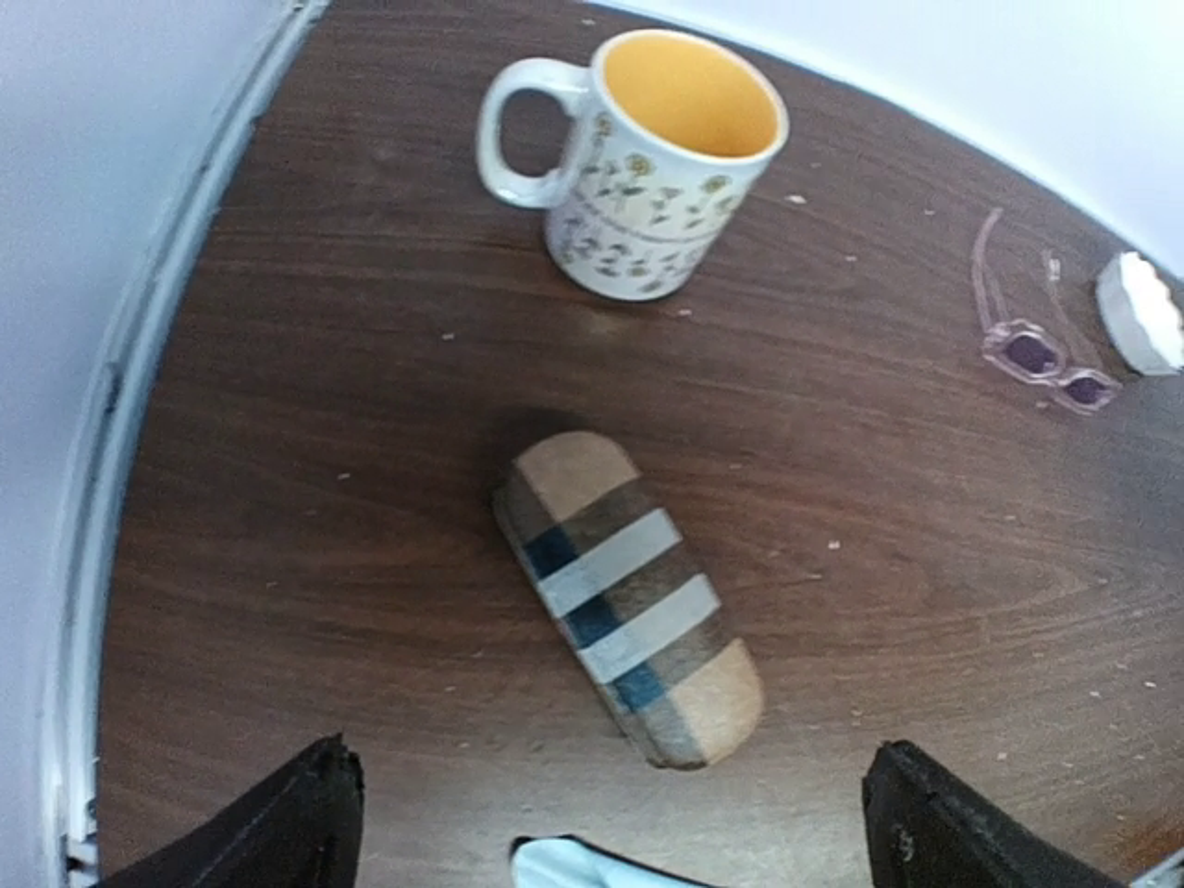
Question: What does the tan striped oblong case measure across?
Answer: Approx. 2.4 inches.

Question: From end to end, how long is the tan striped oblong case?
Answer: Approx. 6.2 inches.

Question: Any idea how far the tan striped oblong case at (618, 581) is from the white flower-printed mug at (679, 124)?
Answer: Approx. 8.8 inches.

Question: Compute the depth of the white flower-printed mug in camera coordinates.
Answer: Approx. 11.1 inches.

